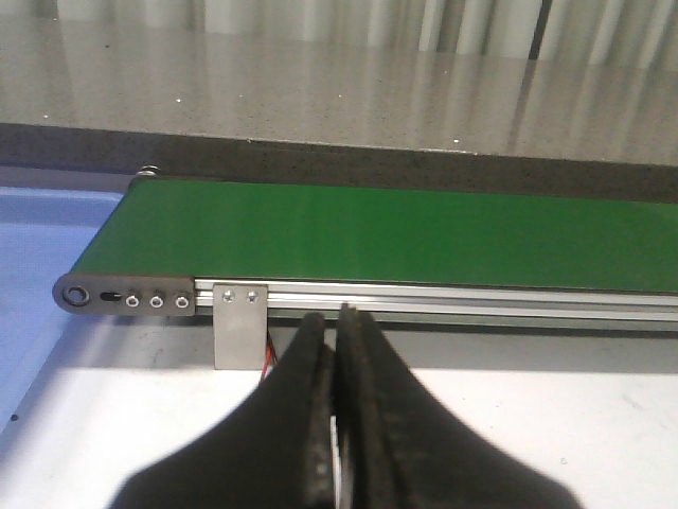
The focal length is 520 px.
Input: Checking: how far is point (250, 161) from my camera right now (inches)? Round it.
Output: Somewhere near 19 inches.
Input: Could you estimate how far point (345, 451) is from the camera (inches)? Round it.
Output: Depth: 4 inches.
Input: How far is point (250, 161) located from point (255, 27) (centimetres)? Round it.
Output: roughly 66 centimetres
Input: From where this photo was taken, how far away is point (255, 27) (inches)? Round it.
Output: Depth: 41 inches.
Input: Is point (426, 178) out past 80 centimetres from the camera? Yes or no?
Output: No.
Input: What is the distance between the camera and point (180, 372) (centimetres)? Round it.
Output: Estimated at 34 centimetres.
